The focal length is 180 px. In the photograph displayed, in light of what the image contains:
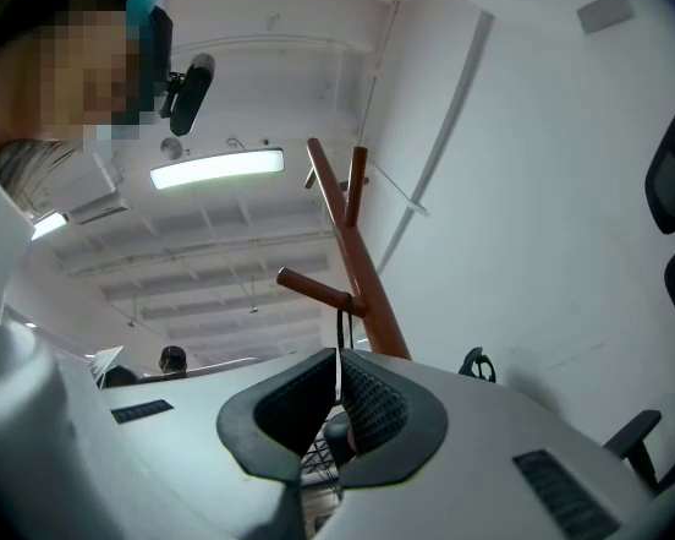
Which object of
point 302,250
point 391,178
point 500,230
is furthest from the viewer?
point 302,250

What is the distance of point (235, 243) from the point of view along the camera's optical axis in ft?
8.427

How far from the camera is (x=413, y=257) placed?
136.5 centimetres

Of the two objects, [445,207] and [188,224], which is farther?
[188,224]

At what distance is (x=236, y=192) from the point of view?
6.768ft

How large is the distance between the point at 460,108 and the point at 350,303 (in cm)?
120.7

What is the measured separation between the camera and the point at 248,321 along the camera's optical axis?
17.068 feet

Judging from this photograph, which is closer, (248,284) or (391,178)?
(391,178)

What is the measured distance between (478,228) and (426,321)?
2.710 feet

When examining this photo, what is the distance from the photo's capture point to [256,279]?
3638 millimetres

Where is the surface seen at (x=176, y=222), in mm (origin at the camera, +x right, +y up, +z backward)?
(-2334, 644, -2158)

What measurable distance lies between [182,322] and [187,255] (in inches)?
132.75

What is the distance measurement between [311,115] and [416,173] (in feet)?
4.317

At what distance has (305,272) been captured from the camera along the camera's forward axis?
354.9cm

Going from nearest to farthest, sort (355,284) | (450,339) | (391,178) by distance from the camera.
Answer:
(355,284)
(450,339)
(391,178)

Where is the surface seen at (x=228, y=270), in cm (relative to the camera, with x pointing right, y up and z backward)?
(-213.9, -2.4, -335.3)

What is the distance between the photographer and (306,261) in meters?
3.642

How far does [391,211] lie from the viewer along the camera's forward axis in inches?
57.42

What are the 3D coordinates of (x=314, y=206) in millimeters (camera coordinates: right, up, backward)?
(-340, 935, -2621)

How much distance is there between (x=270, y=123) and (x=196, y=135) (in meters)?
0.797

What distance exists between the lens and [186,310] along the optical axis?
407.6 cm

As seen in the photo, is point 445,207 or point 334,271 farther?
point 334,271

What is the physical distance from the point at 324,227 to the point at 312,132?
1.341m
